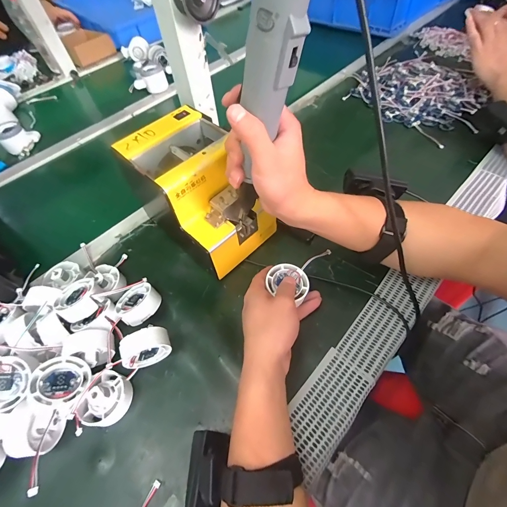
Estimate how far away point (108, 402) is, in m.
0.29
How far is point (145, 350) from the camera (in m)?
0.32
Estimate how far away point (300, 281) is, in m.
0.36
